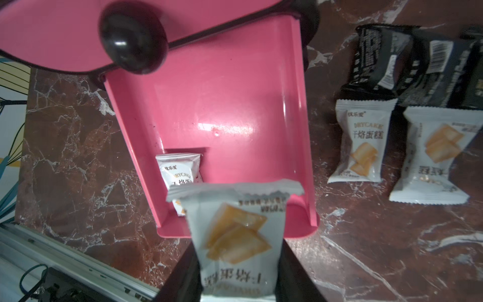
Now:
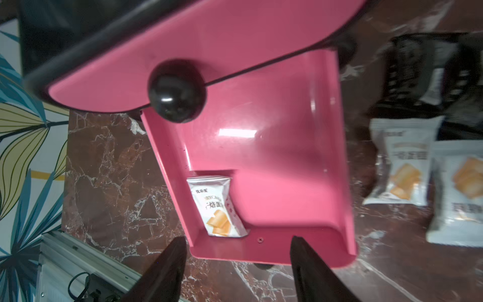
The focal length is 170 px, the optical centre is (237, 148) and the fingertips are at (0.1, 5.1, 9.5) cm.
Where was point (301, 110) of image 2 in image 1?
[270, 85]
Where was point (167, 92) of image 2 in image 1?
[121, 34]
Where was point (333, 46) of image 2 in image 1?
[297, 12]
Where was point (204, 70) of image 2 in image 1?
[165, 20]
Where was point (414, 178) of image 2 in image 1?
[372, 155]
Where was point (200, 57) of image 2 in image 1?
[163, 5]
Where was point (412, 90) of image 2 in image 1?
[372, 75]
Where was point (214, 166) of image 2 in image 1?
[185, 144]
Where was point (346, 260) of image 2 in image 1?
[308, 231]
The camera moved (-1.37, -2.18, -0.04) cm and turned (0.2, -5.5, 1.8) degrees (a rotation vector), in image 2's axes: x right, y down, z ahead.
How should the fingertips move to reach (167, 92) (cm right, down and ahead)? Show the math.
Same point in image 1: (121, 34)
Lens distortion: small
Without the rotation = (121, 34) rotated by (-0.2, 5.5, -1.8) degrees = (141, 45)
Disparity in y = 45 − 92 = -47 px
Pixels from centre = 45 − 148 = -103 px
Depth = (focal length × move down − pixels from centre × move ahead) ÷ disparity = (170 × (-2.18) − (-103) × (-0.04)) ÷ (-47) = (-370.6 − 4.12) ÷ (-47) = -374.72 ÷ (-47) = 8.0 cm
Right of the camera = (x − centre x) × depth ÷ focal length = (167 − 237) × 8.0 ÷ 170 = -3.3 cm
Down from the camera = (y − centre y) × depth ÷ focal length = (92 − 148) × 8.0 ÷ 170 = -2.6 cm
From the fingertips = (right, down, depth) − fingertips = (-3.3, -2.6, 8.0) − (0.1, 5.1, 9.5) = (-3.4, -7.7, -1.5) cm
Between the fingers? no
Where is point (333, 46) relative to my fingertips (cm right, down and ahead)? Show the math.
Same point in image 1: (297, 12)
Lens distortion: small
Without the rotation = (297, 12) rotated by (-0.2, 5.5, -1.8) degrees = (311, 6)
Disparity in y = 6 − 46 = -40 px
Pixels from centre = 6 − 148 = -142 px
Depth = (focal length × move down − pixels from centre × move ahead) ÷ disparity = (170 × (-2.18) − (-142) × (-0.04)) ÷ (-40) = (-370.6 − 5.68) ÷ (-40) = -376.28 ÷ (-40) = 9.4 cm
Right of the camera ≈ 5.4 cm
Down from the camera ≈ -5.3 cm
From the fingertips = (right, down, depth) − fingertips = (5.4, -5.3, 9.4) − (0.1, 5.1, 9.5) = (5.3, -10.4, -0.1) cm
Between the fingers? no
